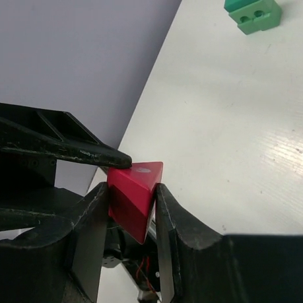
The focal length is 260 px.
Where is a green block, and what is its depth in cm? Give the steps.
Pixel: (253, 13)
Edges: (230, 17), (280, 17)
Apparent span = 280 - 230 = 50 px
Real span ≈ 7.8 cm
Distance = focal length × real span / apparent span = 260 × 7.8 / 50 = 40.6 cm
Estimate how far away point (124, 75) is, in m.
0.689
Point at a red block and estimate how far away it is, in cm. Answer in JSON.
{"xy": [134, 188], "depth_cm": 13.4}
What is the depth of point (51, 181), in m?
0.202
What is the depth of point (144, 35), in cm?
67.2
